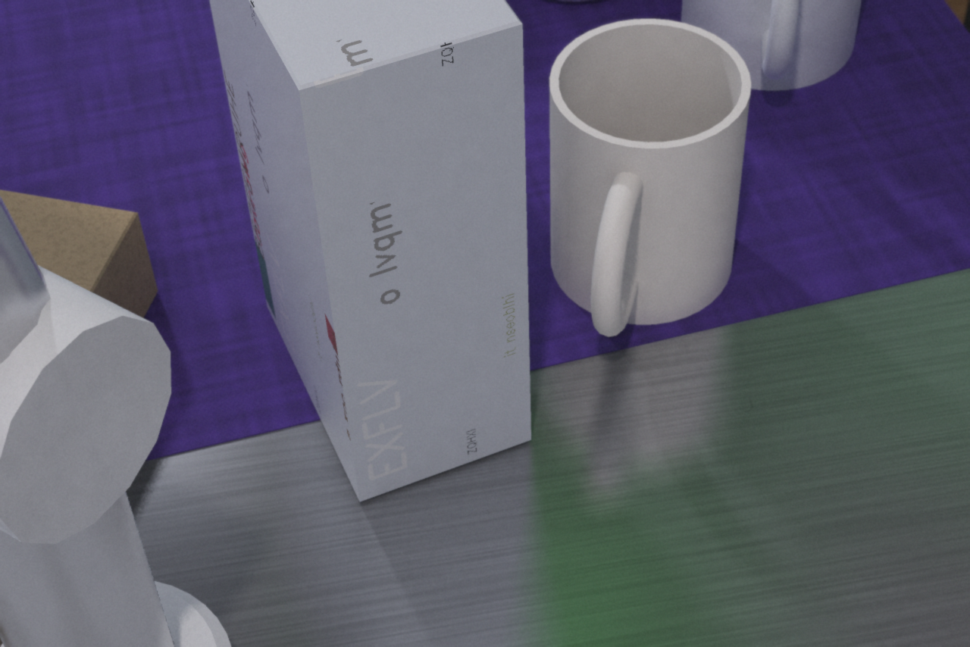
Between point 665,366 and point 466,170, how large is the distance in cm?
15.0

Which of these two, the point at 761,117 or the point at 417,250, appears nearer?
the point at 417,250

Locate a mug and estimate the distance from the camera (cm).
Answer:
[643, 179], 55.0 cm

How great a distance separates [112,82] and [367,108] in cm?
29.4

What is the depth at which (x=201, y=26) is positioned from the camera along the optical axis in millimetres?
724

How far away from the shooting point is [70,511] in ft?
1.221

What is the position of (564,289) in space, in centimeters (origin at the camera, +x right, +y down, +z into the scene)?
(2.9, -1.2, 61.2)

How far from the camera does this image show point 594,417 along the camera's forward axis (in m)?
0.575

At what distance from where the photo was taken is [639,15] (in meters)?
0.719

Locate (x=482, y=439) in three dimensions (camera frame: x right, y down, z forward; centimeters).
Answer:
(-0.1, 3.8, 55.6)

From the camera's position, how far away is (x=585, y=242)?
58.2 cm

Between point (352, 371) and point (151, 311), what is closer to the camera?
point (352, 371)

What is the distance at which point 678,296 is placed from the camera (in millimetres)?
593

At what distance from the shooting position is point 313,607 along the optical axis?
0.528 m

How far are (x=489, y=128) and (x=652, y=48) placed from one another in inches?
5.82

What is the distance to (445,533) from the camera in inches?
21.44

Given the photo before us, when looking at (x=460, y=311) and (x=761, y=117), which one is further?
(x=761, y=117)
